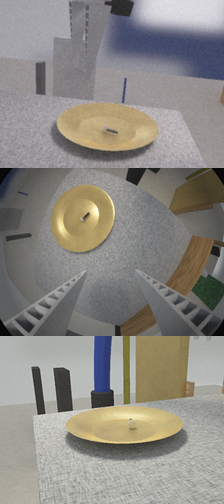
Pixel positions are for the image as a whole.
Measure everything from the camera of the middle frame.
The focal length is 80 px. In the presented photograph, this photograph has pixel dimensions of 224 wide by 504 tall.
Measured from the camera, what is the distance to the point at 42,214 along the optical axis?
1058 mm

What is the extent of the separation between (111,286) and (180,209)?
53.46 inches

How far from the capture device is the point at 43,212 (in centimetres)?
104.6

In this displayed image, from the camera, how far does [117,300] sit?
0.353 metres

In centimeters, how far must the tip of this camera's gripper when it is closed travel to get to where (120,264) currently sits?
20.5

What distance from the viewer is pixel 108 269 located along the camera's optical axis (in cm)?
31.3

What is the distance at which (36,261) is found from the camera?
314mm

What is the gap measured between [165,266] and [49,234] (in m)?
0.542

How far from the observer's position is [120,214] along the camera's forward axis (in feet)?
0.868

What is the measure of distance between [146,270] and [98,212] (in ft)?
0.964

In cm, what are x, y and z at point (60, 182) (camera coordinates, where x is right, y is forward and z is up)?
(-98.1, 91.1, 132.9)

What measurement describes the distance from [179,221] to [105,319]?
688 mm

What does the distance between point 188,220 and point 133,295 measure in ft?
6.036

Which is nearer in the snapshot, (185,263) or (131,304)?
(185,263)

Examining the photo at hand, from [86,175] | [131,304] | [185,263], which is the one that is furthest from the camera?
[131,304]

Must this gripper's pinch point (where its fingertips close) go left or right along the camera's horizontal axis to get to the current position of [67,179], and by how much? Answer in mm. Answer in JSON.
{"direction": "left", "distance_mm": 198}

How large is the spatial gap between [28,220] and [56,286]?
203.9cm

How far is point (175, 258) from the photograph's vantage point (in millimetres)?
300

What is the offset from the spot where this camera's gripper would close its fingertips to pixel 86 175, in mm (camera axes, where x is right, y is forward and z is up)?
(-108, 114, 354)

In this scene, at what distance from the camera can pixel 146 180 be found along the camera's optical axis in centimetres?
91.4

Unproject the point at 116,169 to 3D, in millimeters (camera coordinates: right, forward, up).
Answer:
(75, 875, 1422)

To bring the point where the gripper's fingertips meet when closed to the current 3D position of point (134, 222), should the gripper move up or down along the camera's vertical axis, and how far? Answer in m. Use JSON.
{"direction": "up", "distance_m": 0.134}

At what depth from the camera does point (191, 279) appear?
207mm

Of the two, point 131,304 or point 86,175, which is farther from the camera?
point 131,304

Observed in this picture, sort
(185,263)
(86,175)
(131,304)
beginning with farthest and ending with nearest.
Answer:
1. (131,304)
2. (185,263)
3. (86,175)

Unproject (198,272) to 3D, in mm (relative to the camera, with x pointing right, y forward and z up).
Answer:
(357, 187, -83)
